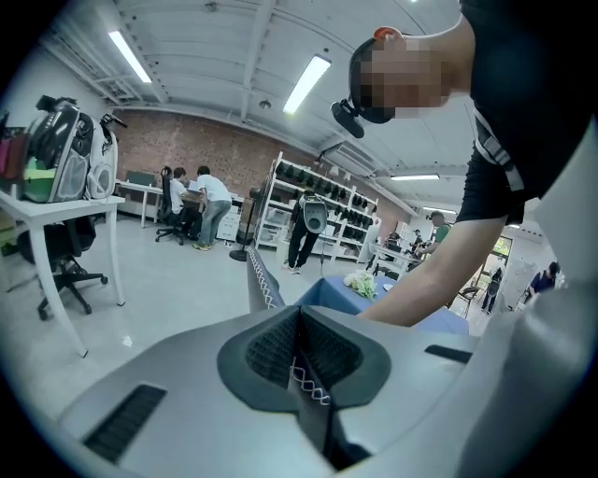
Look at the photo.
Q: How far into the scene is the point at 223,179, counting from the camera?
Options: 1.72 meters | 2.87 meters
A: 2.87 meters
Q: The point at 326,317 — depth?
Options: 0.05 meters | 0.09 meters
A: 0.09 meters
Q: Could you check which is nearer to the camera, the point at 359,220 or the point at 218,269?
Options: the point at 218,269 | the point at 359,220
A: the point at 218,269
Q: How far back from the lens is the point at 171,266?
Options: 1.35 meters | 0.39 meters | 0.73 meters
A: 1.35 meters
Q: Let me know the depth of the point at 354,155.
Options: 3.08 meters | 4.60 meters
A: 3.08 meters
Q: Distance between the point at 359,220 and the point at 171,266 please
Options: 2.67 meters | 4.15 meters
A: 4.15 meters
